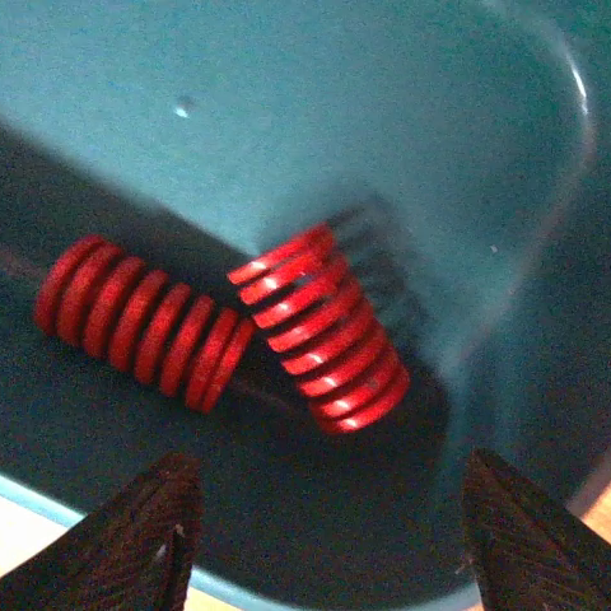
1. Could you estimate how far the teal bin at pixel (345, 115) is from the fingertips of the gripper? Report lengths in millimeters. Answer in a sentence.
It's 97 mm.
